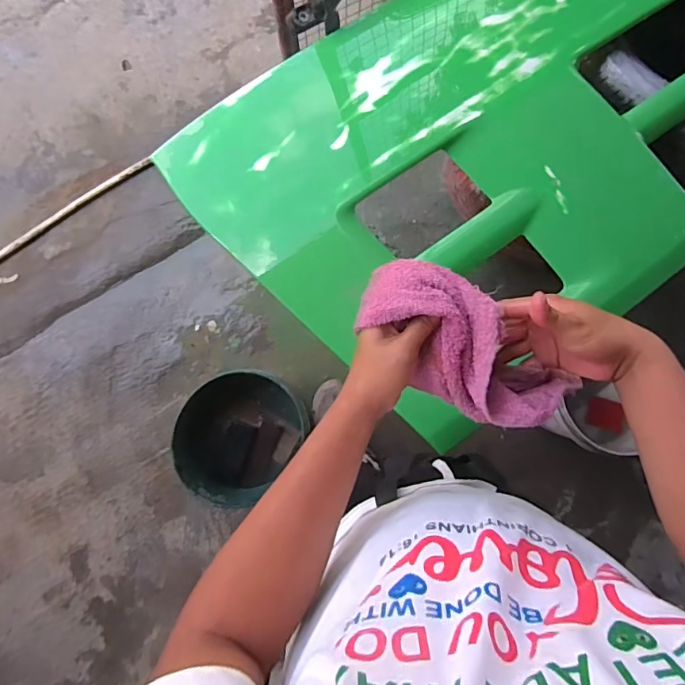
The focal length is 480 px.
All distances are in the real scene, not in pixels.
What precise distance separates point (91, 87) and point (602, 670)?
1.829 meters

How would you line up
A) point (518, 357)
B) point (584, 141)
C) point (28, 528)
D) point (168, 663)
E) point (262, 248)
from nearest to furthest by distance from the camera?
point (168, 663) < point (518, 357) < point (584, 141) < point (262, 248) < point (28, 528)

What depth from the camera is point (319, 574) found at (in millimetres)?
448

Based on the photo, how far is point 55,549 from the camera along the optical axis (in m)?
1.380

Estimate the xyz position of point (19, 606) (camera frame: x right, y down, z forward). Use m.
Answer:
(-0.796, 0.636, 1.381)

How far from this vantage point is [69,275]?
1.442 m

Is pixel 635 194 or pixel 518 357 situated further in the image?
pixel 635 194

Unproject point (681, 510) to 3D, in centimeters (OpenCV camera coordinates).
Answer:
(29.0, 14.0, 41.3)

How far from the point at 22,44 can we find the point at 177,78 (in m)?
0.497

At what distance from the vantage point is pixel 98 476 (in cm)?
139.5

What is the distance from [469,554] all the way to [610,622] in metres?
0.100

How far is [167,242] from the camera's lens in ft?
4.858

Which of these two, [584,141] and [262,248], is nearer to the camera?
[584,141]

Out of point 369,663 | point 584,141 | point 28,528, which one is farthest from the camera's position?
point 28,528

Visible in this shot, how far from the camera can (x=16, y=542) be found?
1.383 m

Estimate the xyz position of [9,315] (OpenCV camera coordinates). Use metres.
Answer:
(-0.920, -0.090, 1.419)

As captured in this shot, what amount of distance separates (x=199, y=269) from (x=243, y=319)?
7.87 inches

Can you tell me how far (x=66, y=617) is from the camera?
135.4 cm

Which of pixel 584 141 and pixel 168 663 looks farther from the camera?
pixel 584 141

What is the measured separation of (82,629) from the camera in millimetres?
1359

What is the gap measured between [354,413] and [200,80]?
1477 mm

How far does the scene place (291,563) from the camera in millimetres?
426

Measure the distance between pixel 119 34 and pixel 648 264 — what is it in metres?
1.687
